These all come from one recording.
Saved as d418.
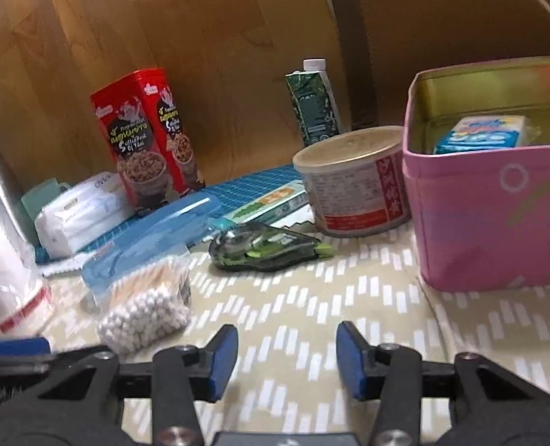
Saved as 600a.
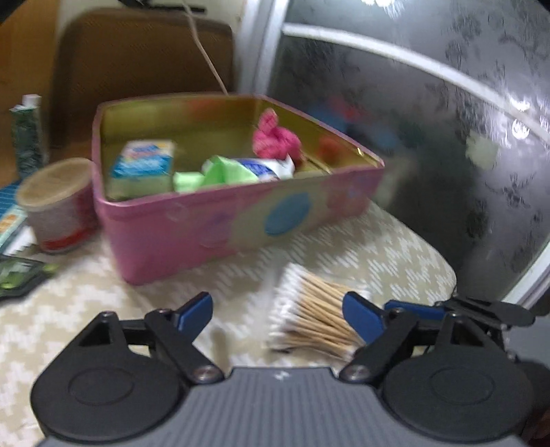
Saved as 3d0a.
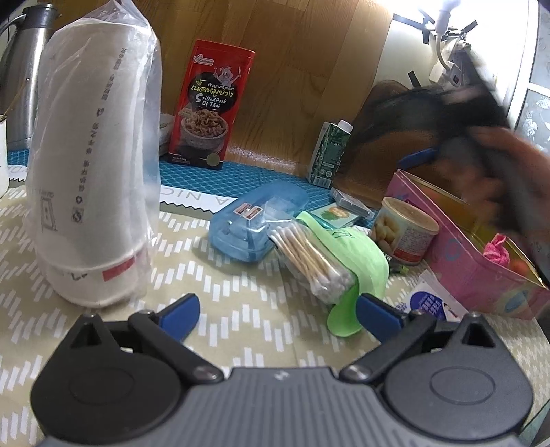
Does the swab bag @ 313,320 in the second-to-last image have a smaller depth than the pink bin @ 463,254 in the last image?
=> yes
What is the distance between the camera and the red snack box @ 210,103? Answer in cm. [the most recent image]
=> approximately 30.9 centimeters
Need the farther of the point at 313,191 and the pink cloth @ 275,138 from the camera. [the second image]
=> the pink cloth @ 275,138
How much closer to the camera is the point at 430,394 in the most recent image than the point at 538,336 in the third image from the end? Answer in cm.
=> 7.3 centimeters
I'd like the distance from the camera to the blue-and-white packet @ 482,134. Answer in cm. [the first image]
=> approximately 23.5 centimeters
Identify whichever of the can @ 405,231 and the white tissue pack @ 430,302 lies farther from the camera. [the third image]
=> the can
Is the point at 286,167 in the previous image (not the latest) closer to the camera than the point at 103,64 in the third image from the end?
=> yes
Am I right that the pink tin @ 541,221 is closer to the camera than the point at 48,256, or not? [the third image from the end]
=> yes
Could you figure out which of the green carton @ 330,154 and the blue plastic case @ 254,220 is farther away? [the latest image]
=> the green carton
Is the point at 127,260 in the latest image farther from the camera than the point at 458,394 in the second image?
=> yes
